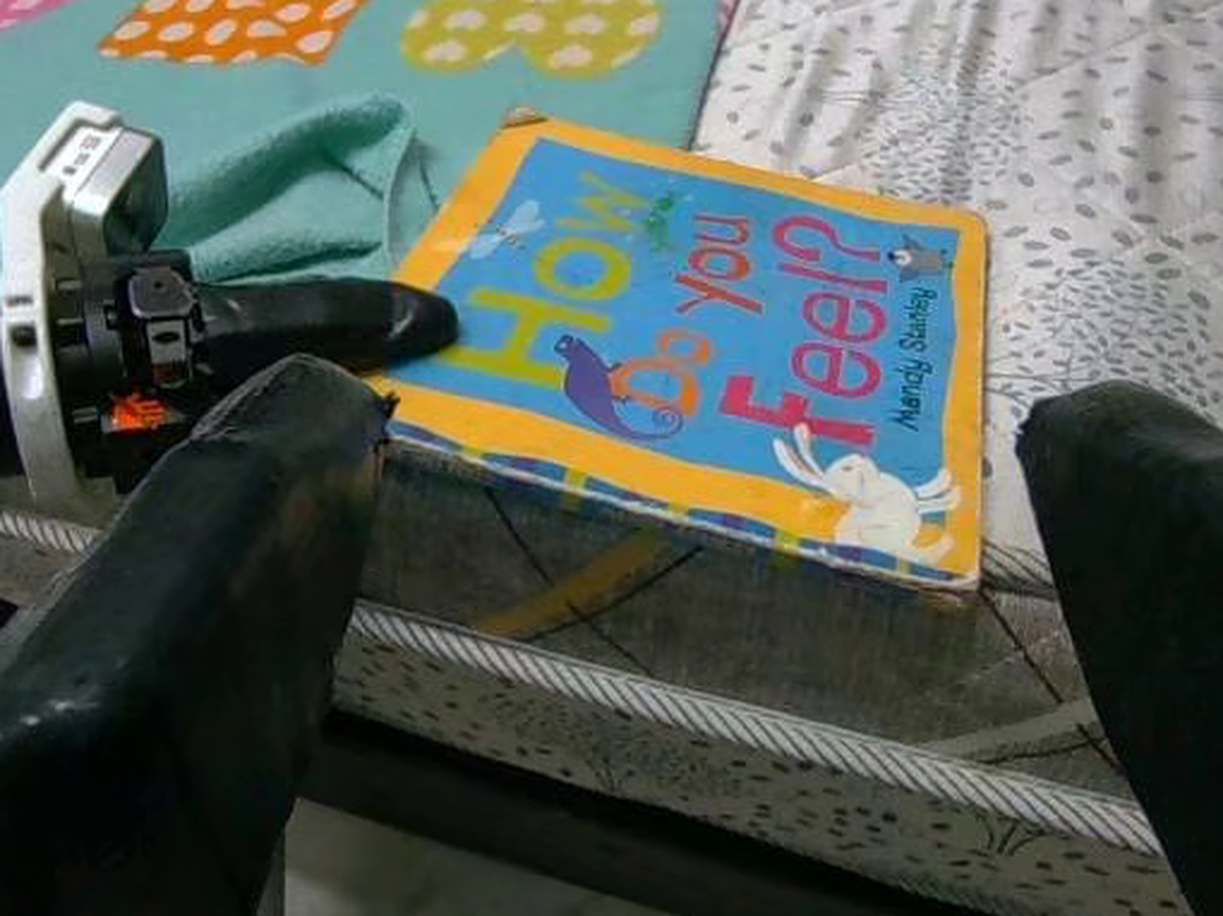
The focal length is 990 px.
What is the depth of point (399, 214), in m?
0.36
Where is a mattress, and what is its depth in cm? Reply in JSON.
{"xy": [1092, 22], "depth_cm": 41.4}
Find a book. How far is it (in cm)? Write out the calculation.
Pixel: (708, 346)
Edge pixels: (396, 277), (979, 406)
Size in the image = sqrt((979 - 396)^2 + (406 - 277)^2) = 597 px
Physical size: about 18.0 cm
Distance from the camera = focal length * physical size / size in the image = 990 * 18.0 / 597 = 29.8 cm
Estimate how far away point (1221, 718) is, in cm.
6.9
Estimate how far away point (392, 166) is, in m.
0.37
